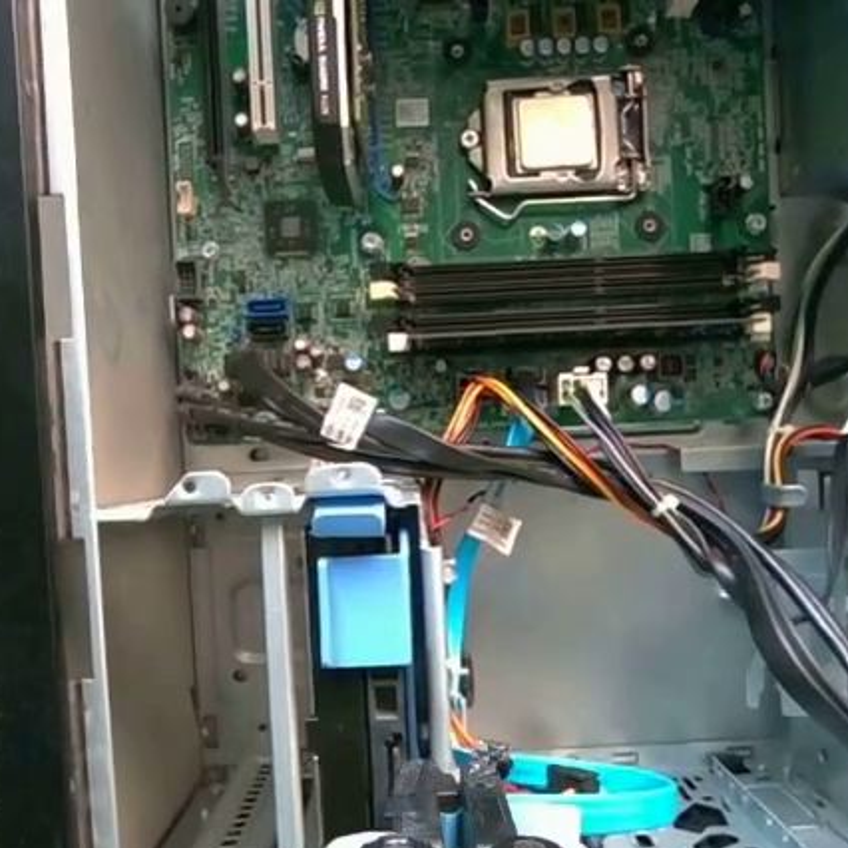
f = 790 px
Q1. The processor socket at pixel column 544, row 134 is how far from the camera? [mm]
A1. 313 mm

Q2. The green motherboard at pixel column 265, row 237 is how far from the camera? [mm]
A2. 319 mm

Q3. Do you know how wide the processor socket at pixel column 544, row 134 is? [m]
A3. 0.046 m

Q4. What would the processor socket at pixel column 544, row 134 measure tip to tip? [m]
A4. 0.074 m

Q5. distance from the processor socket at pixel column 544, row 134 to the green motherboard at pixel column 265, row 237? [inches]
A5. 4.7 in

